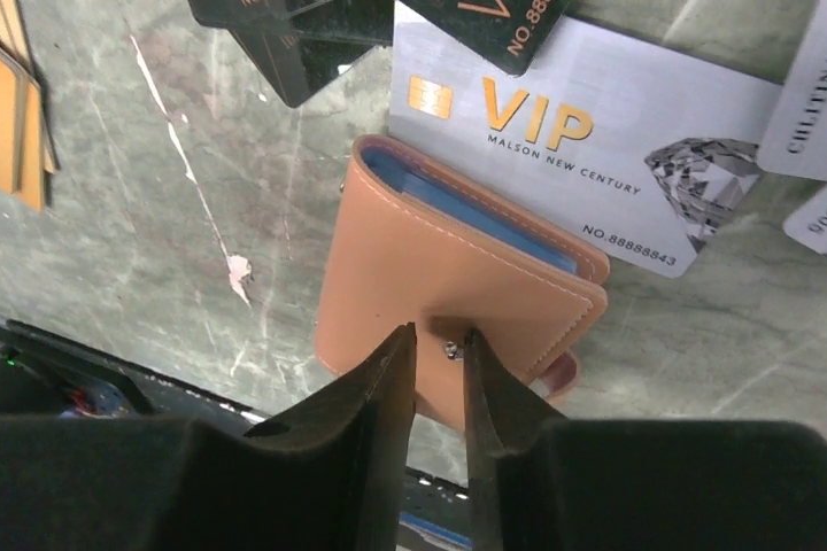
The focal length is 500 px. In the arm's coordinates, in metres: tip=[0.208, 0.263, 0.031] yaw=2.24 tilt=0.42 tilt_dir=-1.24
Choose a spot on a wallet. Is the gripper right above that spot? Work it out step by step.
Wallet: pixel (449, 261)
Going straight down, the gripper lands at: (442, 328)
Offset right in the picture ~ 0.004 m
Offset up in the picture ~ 0.029 m
Picture right, in the arm's axes = (cos(yaw), sin(yaw)) = (cos(2.24), sin(2.24)) = (-0.620, 0.784)
Picture up, in the arm's axes = (-sin(yaw), cos(yaw)) = (-0.784, -0.620)
Move = offset right * picture right + offset up * picture up = 0.004 * (-0.620, 0.784) + 0.029 * (-0.784, -0.620) = (-0.025, -0.015) m
Goal = tip + move = (0.208, 0.263) + (-0.025, -0.015) = (0.183, 0.248) m
Distance to move = sqrt((-0.025)**2 + (-0.015)**2) = 0.029 m
Lined up (within 0.02 m)? 0.029 >= 0.02, so no
